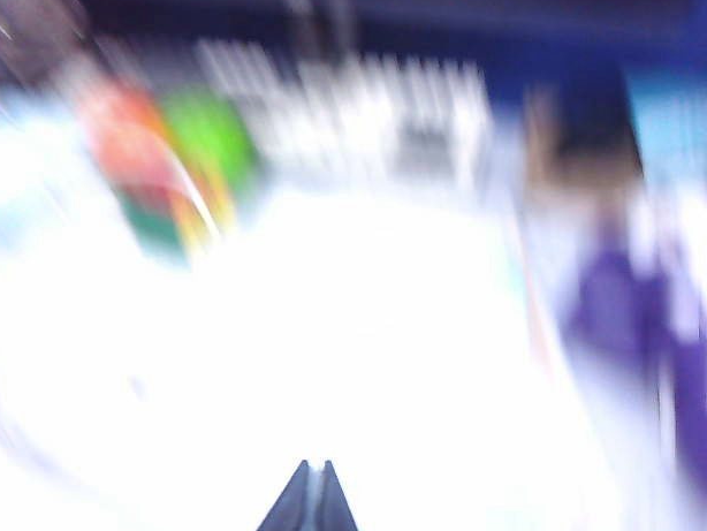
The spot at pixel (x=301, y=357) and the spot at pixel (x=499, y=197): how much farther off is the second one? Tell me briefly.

by 5.8 inches

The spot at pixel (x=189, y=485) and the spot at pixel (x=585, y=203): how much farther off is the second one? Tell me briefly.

by 7.1 inches

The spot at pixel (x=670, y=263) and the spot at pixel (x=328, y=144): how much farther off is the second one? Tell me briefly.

by 7.0 inches

